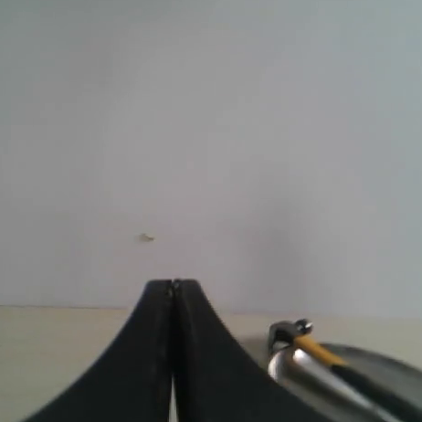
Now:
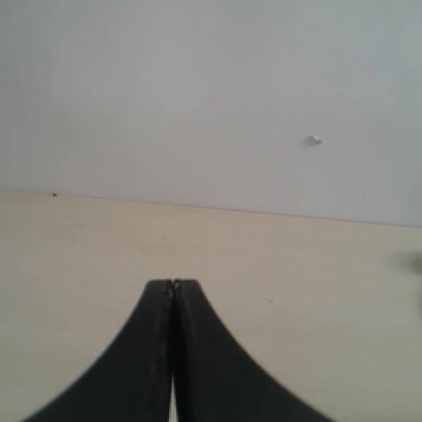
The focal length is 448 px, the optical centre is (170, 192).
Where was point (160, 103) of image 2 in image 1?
out of view
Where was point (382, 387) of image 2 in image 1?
out of view
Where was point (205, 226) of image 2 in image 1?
[40, 330]
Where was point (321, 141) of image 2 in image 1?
[153, 238]
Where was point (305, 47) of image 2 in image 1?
[134, 157]
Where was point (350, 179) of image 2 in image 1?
[179, 274]
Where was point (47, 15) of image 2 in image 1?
out of view
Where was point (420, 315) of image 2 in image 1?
hidden
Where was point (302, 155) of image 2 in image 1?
[136, 253]
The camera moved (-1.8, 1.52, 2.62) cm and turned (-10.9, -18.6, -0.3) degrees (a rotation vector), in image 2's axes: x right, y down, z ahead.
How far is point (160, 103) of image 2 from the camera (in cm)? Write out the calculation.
In image 1: out of view, so can't triangulate
Estimated depth ≈ 62.6 cm
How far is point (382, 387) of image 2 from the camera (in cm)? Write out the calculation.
In image 1: out of view, so can't triangulate
Estimated depth ≈ 39.0 cm
